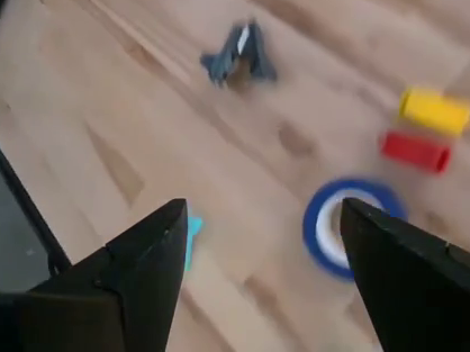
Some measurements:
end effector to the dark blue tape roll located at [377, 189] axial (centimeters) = 10.0
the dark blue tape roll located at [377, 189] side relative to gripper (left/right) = right
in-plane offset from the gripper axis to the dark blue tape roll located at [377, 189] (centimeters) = 7.4 to the right, 4.2 down
